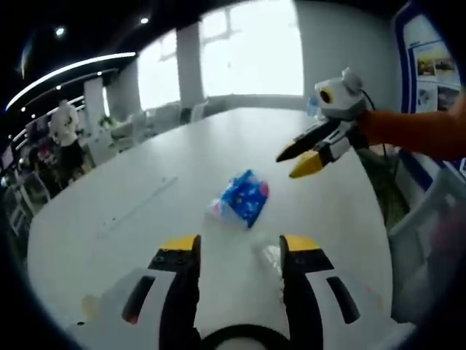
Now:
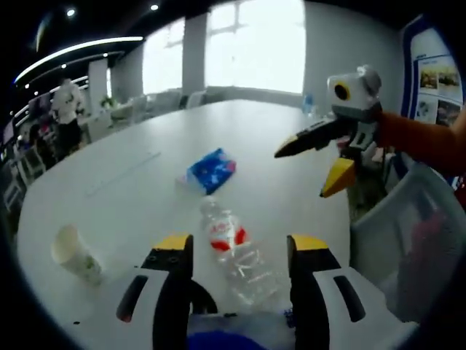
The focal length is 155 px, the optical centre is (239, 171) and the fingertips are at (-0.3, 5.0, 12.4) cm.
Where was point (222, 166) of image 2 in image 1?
[255, 190]
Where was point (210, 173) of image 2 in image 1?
[245, 201]
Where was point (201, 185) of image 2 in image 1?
[240, 218]
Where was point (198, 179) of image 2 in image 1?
[235, 211]
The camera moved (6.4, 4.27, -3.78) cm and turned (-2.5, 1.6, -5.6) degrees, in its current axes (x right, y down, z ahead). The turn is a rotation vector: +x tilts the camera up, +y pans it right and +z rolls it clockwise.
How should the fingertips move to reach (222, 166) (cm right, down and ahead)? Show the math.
Same point in image 1: (255, 190)
Lens distortion: small
With the camera's turn undone = (255, 190) rotated by (2.5, -1.6, 5.6) degrees = (249, 184)
Parallax in x = 249 − 222 = 27 px
Pixels from centre = 249 − 239 = 10 px
Depth = (focal length × move right − pixels from centre × move ahead) ÷ parallax = (155 × 6.4 − 10 × (-3.78)) ÷ 27 = (992 − (-37.8)) ÷ 27 = 1029.8 ÷ 27 = 38.1 cm
Right of the camera = (x − centre x) × depth ÷ focal length = (222 − 239) × 38.1 ÷ 155 = -4.2 cm
Down from the camera = (y − centre y) × depth ÷ focal length = (166 − 171) × 38.1 ÷ 155 = -1.2 cm
Offset = (right, down, depth) − fingertips = (-4.2, -1.2, 38.1) − (-0.3, 5.0, 12.4) = (-3.9, -6.2, 25.7) cm
Is that point where the fingertips would close? no
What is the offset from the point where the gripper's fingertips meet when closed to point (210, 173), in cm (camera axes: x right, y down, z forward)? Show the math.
Same point in image 1: (245, 201)
Lens distortion: small
With the camera's turn undone = (245, 201) rotated by (2.5, -1.6, 5.6) degrees = (238, 194)
Parallax in x = 238 − 210 = 28 px
Pixels from centre = 238 − 239 = -1 px
Depth = (focal length × move right − pixels from centre × move ahead) ÷ parallax = (155 × 6.4 − (-1) × (-3.78)) ÷ 28 = (992 − 3.78) ÷ 28 = 988.22 ÷ 28 = 35.3 cm
Right of the camera = (x − centre x) × depth ÷ focal length = (210 − 239) × 35.3 ÷ 155 = -6.6 cm
Down from the camera = (y − centre y) × depth ÷ focal length = (173 − 171) × 35.3 ÷ 155 = 0.5 cm
Offset = (right, down, depth) − fingertips = (-6.6, 0.5, 35.3) − (-0.3, 5.0, 12.4) = (-6.3, -4.5, 22.9) cm
Is that point where the fingertips would close? no
